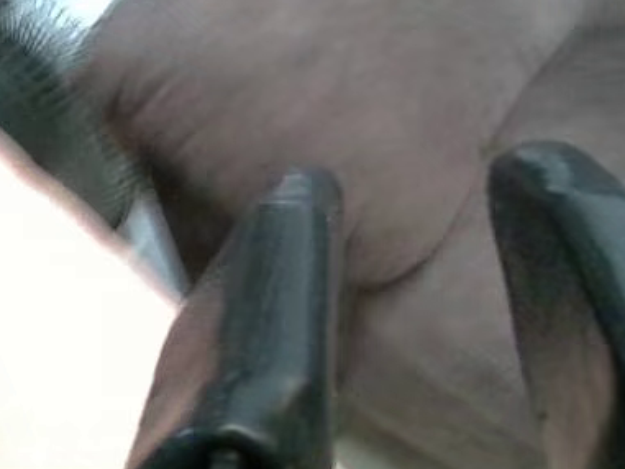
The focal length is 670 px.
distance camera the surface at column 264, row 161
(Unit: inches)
The depth is 15.4 in.

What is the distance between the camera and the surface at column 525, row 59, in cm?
53.1 cm, roughly.

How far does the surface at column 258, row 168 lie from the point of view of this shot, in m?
About 0.393 m.

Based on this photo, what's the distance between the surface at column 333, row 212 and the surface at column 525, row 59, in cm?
50.1 cm

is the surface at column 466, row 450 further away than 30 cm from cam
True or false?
true

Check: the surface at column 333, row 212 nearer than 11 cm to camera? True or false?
true

